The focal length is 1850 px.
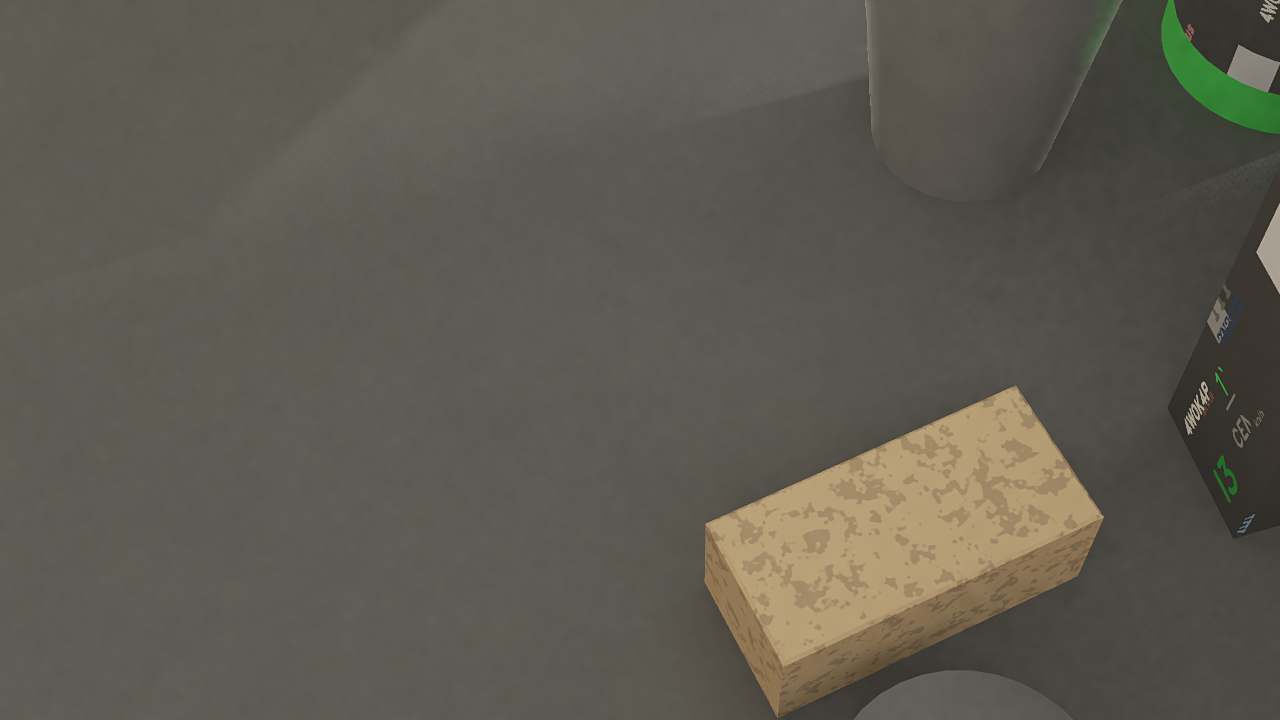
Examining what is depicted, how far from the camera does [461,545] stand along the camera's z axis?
420 millimetres

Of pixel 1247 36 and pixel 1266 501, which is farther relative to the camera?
pixel 1247 36

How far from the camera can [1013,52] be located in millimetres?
403

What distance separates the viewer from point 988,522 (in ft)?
1.26

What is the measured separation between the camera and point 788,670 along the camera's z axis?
0.37 metres

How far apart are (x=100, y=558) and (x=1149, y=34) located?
0.975ft

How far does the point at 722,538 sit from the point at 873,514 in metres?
0.03

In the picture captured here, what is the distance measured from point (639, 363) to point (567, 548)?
0.05 m

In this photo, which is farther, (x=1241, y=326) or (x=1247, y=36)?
(x=1247, y=36)

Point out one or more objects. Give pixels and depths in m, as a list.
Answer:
- box [898, 549]: 0.382 m

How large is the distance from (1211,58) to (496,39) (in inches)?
7.26

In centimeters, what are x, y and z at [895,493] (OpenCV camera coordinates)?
(5.4, 2.8, 38.8)

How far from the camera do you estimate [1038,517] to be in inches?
15.15

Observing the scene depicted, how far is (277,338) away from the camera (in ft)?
1.47

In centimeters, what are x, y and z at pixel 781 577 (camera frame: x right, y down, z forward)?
(2.9, 4.5, 38.0)

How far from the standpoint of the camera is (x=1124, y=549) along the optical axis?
416 millimetres

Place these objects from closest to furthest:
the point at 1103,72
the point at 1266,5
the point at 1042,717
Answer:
the point at 1042,717 < the point at 1266,5 < the point at 1103,72

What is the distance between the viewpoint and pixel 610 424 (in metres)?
0.43
